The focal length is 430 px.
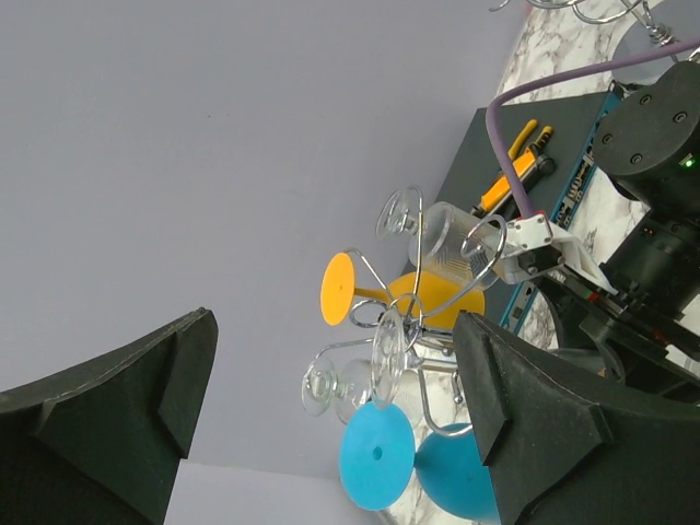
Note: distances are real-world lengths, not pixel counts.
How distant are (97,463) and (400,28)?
870mm

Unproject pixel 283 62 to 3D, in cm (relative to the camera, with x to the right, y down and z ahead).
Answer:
(-11.7, -34.4, 71.5)

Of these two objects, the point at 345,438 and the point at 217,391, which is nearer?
the point at 345,438

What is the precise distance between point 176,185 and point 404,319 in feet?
1.59

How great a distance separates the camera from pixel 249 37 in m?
0.69

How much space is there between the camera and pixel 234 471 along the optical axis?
0.79m

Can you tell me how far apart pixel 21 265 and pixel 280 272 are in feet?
1.27

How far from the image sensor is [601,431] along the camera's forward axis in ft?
0.21

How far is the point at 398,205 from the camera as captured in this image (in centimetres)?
39.6

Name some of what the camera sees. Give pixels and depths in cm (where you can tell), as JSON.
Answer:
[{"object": "blue glass", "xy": [377, 471]}, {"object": "rack", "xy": [439, 337], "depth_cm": 37.1}, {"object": "orange glass", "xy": [348, 287]}]

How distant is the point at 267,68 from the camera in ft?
2.32

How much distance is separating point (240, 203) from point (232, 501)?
1.625 feet

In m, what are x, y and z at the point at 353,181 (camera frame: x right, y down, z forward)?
(0.000, -0.164, 0.810)

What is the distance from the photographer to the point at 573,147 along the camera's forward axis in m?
0.63

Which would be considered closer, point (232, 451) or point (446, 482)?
point (446, 482)

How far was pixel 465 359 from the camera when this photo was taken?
0.14m

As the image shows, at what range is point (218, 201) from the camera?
0.71m

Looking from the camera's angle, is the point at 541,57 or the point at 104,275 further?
the point at 541,57
